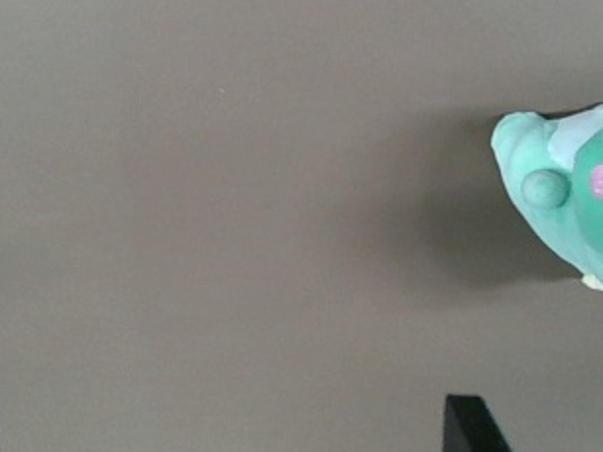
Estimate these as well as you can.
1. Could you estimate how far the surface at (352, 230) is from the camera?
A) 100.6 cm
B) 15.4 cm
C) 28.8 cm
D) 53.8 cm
D) 53.8 cm
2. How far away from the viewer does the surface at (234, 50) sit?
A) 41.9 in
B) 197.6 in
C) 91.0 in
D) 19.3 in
D) 19.3 in
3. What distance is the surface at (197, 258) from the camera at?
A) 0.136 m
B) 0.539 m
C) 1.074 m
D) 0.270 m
B) 0.539 m
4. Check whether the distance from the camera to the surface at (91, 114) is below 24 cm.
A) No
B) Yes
A) No
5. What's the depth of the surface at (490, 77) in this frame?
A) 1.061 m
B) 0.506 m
B) 0.506 m
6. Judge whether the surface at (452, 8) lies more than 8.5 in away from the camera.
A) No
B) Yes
B) Yes
